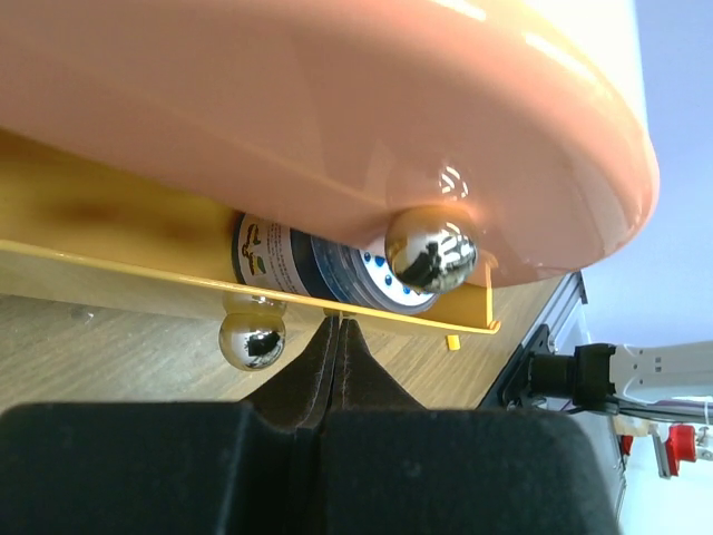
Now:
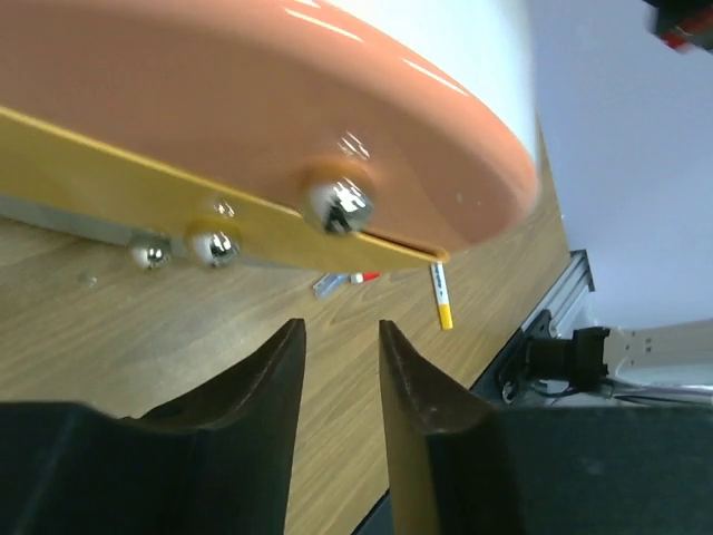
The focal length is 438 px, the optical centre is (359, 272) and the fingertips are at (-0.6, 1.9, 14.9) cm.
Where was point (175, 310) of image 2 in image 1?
[179, 345]
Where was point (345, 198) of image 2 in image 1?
[446, 246]
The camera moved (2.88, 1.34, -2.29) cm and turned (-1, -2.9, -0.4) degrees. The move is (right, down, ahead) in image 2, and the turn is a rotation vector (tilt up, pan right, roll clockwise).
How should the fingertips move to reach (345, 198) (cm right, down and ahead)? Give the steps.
Same point in image 1: (446, 246)
Lens distortion: small
Without the rotation = (446, 246) rotated by (1, 2.9, 0.4) degrees = (470, 239)
Parallax in x = 470 − 345 = 125 px
Pixels from centre = 470 − 359 = 111 px
Depth = (focal length × move right − pixels from centre × move ahead) / parallax = (438 × 2.88 − 111 × (-2.29)) / 125 = (1261.44 − (-254.19)) / 125 = 1515.63 / 125 = 12.1 cm
Right of the camera = (x − centre x) × depth / focal length = (345 − 359) × 12.1 / 438 = -0.4 cm
Down from the camera = (y − centre y) × depth / focal length = (198 − 272) × 12.1 / 438 = -2.0 cm
From the fingertips = (right, down, depth) − fingertips = (-0.4, -2.0, 12.1) − (-0.6, 1.9, 14.9) = (0.2, -3.9, -2.8) cm
If I closed now, would that point be between the fingertips? no
